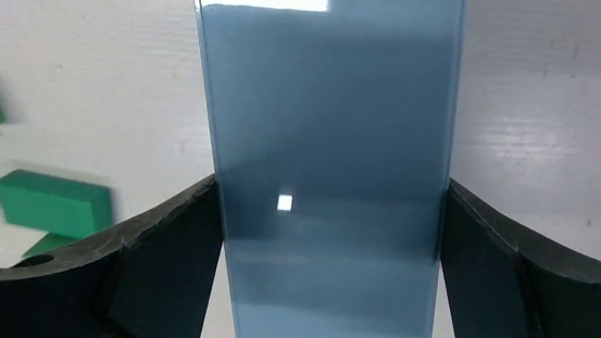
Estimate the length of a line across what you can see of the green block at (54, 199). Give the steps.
Physical size ≈ 3.0 cm
Edges: (48, 230), (59, 178)
Size in the image = √((59 − 48)² + (230 − 178)²) = 53 px
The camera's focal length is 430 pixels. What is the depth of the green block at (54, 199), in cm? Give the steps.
Distance from the camera = focal length × physical size ÷ size in the image = 430 × 3.0 ÷ 53 = 24.3 cm
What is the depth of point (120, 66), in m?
0.206
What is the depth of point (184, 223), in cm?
10.9
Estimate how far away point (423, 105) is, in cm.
11.7
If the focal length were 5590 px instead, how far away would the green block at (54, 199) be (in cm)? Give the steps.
Distance from the camera = focal length × physical size ÷ size in the image = 5590 × 3.0 ÷ 53 = 316.4 cm
